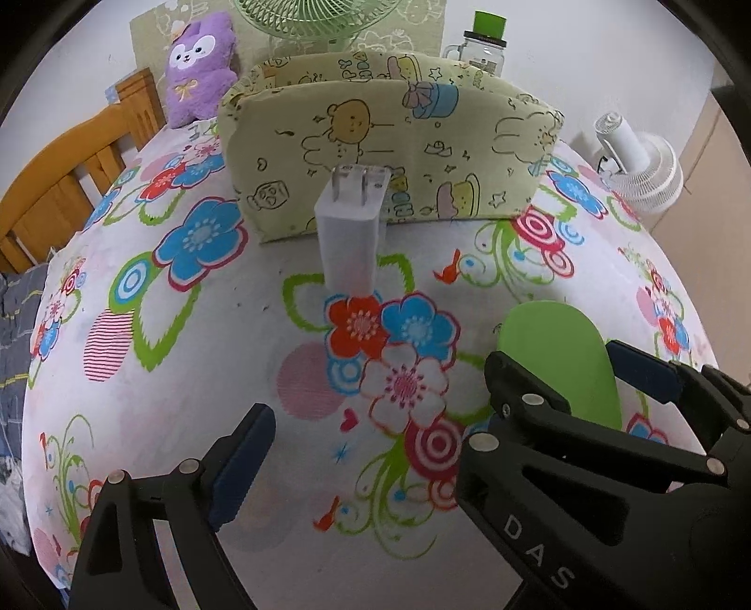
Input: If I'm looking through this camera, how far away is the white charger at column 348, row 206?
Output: Roughly 11.3 cm.
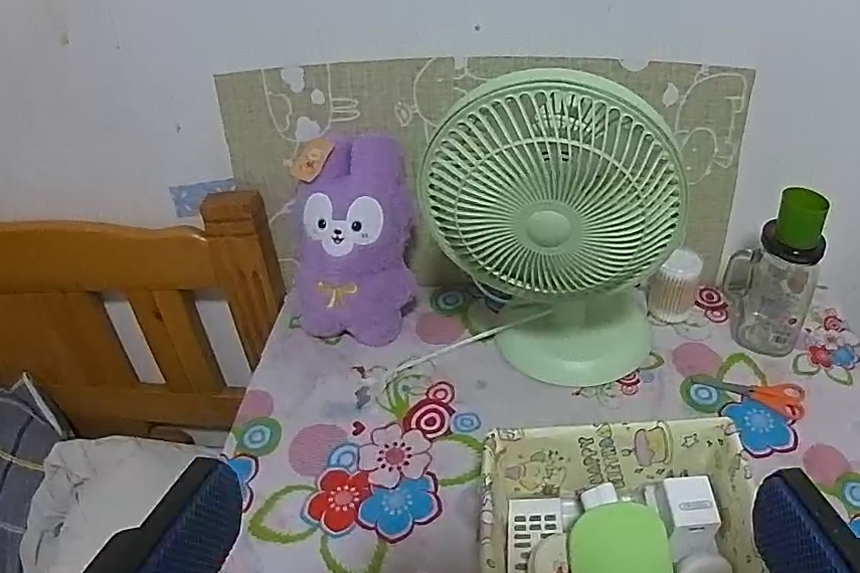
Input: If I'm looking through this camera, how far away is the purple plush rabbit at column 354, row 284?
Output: Roughly 64.5 cm.
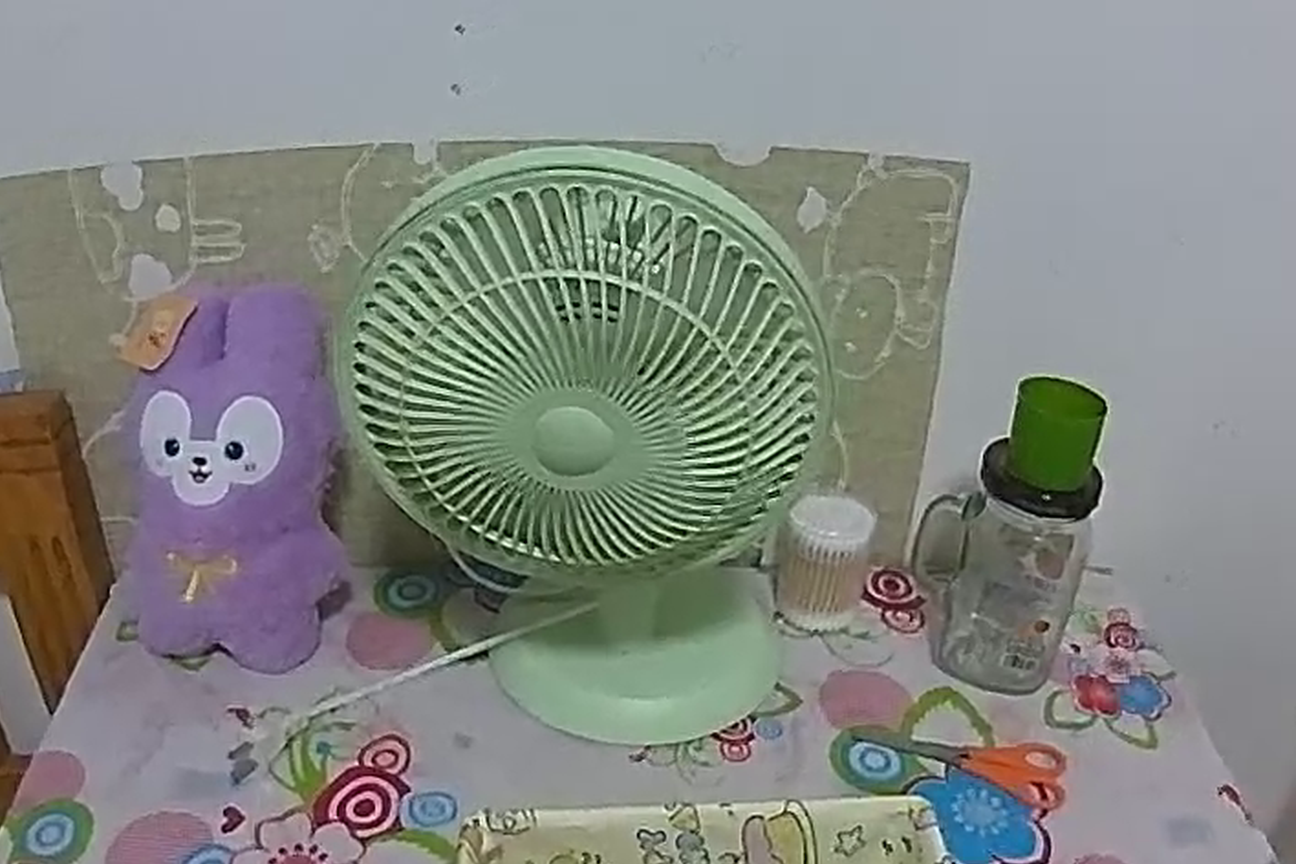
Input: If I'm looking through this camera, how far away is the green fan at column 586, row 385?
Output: Roughly 44.8 cm.
